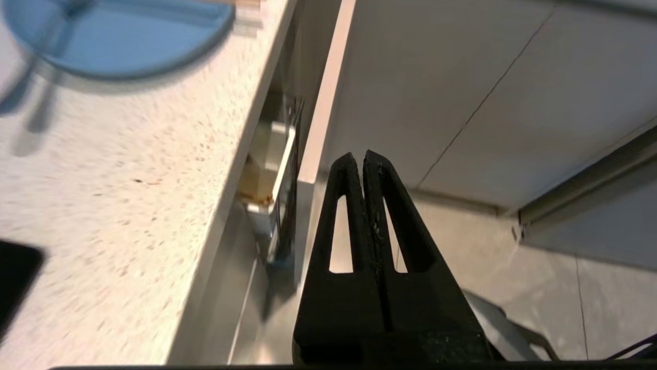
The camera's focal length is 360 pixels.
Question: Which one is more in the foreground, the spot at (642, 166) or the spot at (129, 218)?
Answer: The spot at (129, 218)

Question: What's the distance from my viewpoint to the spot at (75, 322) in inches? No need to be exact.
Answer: 9 inches

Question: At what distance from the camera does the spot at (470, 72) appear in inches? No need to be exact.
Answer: 27 inches

